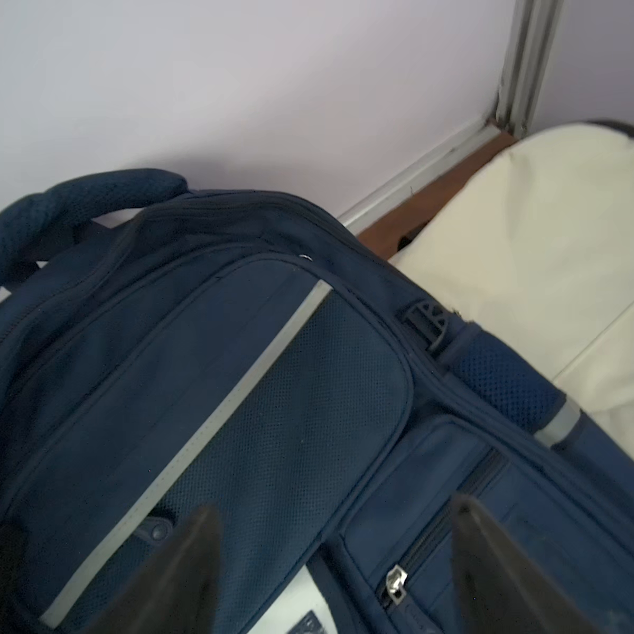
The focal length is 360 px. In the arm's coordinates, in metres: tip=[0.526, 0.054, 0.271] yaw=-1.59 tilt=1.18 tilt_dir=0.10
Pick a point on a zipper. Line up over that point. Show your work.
Zipper: pixel (391, 593)
Going straight down, the gripper lands at: (380, 584)
Gap right in the image ~ 0.005 m
Gap up in the image ~ -0.004 m
Image right, in the arm's axes = (cos(yaw), sin(yaw)) = (cos(-1.59), sin(-1.59)) = (-0.019, -1.000)
Image up, in the arm's axes = (-sin(yaw), cos(yaw)) = (1.000, -0.019)
Move = gap right * image right + gap up * image up = 0.005 * (-0.019, -1.000) + (-0.004) * (1.000, -0.019) = (-0.004, -0.005) m
Target = tip + move = (0.526, 0.054) + (-0.004, -0.005) = (0.522, 0.049) m
Length of the move = sqrt((-0.004)**2 + (-0.005)**2) = 0.006 m
Lined up to begin with (within 0.02 m)? 0.006 < 0.02, so yes
